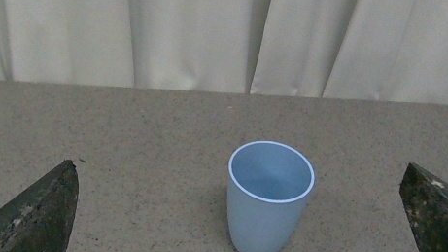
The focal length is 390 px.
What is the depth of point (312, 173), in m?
0.355
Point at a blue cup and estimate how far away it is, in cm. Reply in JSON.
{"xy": [271, 175], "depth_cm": 40.4}
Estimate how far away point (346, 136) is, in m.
0.577
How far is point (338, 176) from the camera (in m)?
0.505
